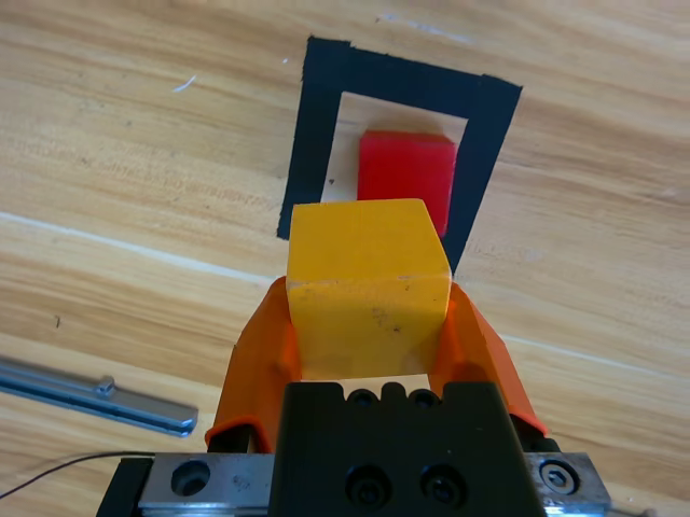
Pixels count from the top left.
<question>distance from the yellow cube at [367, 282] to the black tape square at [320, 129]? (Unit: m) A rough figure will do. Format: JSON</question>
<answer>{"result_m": 0.13}</answer>
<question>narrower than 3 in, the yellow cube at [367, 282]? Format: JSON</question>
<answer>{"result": true}</answer>
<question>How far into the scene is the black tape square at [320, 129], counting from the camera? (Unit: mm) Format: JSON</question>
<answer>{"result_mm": 213}</answer>
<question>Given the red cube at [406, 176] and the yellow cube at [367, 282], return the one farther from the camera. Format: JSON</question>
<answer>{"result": "red cube"}</answer>
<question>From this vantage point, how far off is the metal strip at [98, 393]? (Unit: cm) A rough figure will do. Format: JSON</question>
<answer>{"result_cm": 29}</answer>
